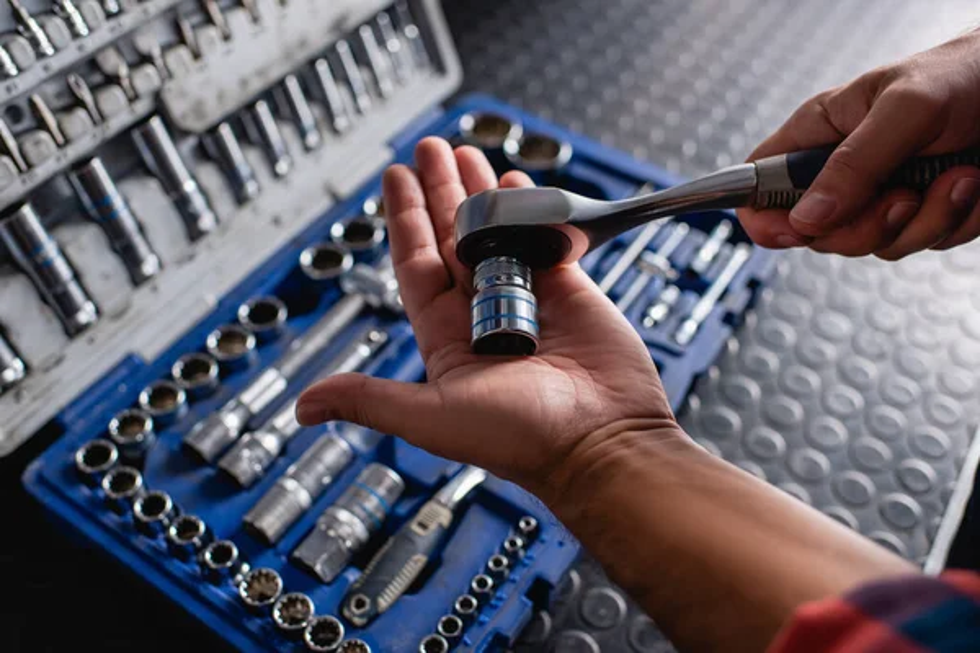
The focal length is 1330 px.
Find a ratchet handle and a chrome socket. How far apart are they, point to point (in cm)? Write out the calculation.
Ratchet handle: pixel (397, 564), depth ≈ 77.7 cm
Chrome socket: pixel (298, 488), depth ≈ 80.6 cm
Offset in the image plane ≈ 7.4 cm
Depth offset = 80.6 − 77.7 = 2.9 cm
Straight-line distance = √(offset in the image plane² + depth offset²) = √(7.4² + 2.9²) = 7.9 cm
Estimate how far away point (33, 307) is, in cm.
81.3
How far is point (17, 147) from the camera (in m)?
0.772
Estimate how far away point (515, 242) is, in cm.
71.8
